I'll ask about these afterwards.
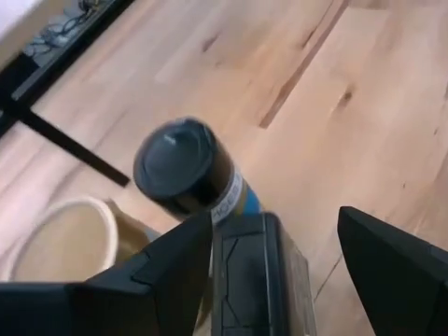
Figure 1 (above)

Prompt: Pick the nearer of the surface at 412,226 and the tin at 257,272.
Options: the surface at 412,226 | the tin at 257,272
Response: the tin at 257,272

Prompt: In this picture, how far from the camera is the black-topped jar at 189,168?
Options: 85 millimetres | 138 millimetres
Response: 138 millimetres

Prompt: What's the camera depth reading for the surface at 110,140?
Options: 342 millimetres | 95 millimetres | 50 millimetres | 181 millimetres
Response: 342 millimetres

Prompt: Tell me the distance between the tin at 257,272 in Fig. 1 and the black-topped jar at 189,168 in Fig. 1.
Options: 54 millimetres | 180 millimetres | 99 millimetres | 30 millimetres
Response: 54 millimetres

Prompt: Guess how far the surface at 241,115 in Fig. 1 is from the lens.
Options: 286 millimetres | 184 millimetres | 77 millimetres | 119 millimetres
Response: 286 millimetres

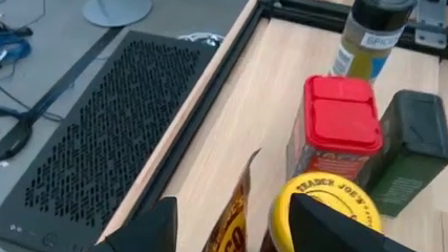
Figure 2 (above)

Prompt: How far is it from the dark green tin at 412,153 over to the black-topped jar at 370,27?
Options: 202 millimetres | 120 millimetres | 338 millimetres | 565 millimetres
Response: 120 millimetres

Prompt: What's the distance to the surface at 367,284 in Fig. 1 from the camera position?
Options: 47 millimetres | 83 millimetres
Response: 83 millimetres

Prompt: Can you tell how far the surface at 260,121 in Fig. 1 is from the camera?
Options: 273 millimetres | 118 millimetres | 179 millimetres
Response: 273 millimetres

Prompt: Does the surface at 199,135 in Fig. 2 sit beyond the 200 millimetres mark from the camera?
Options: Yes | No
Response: Yes

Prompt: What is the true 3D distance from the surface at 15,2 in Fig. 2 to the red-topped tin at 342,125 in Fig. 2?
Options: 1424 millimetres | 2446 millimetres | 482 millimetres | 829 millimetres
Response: 2446 millimetres

